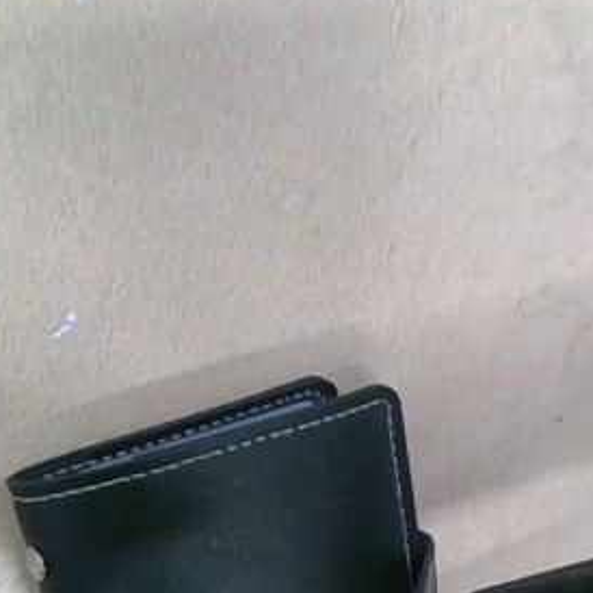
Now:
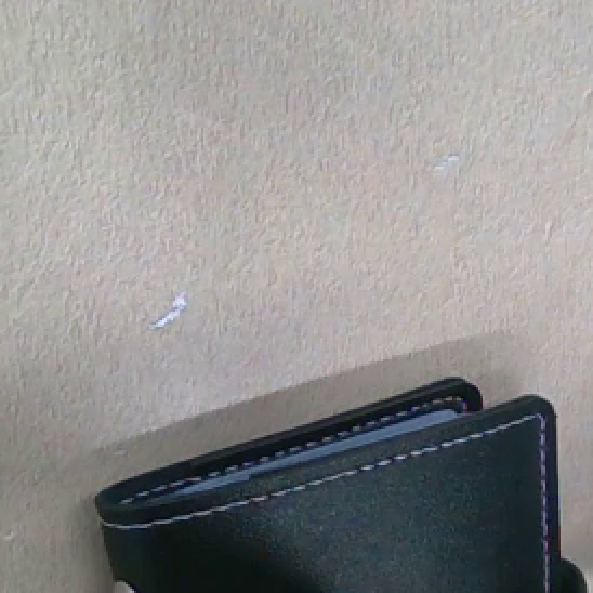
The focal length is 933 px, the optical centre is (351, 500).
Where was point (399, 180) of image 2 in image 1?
[251, 214]
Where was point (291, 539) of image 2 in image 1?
[172, 507]
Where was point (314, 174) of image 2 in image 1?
[178, 211]
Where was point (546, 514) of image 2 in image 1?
[400, 485]
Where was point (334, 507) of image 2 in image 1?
[208, 479]
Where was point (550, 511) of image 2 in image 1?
[404, 483]
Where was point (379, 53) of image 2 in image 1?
[226, 114]
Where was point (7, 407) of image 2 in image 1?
out of view
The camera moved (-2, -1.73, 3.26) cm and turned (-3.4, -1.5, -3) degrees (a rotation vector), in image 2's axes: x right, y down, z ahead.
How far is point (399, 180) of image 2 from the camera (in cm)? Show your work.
In image 1: (251, 214)
Lens distortion: small
With the camera's turn undone = (251, 214) rotated by (3.4, 1.5, 3) degrees = (291, 149)
Parallax in x = 291 - 399 = -108 px
Pixels from centre = 291 - 351 = -60 px
Depth = (focal length * move right - pixels from centre * move ahead) / parallax = (933 * (-2) - (-60) * 3.26) / (-108) = (-1866 - (-195.6)) / (-108) = -1670.4 / (-108) = 15.5 cm
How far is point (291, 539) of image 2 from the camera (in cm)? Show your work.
In image 1: (172, 507)
Lens distortion: small
With the camera's turn undone = (172, 507) rotated by (3.4, 1.5, 3) degrees = (198, 443)
Parallax in y = 443 - 539 = -96 px
Pixels from centre = 443 - 500 = -57 px
Depth = (focal length * move down - pixels from centre * move ahead) / parallax = (933 * (-1.73) - (-57) * 3.26) / (-96) = (-1614.09 - (-185.82)) / (-96) = -1428.27 / (-96) = 14.9 cm
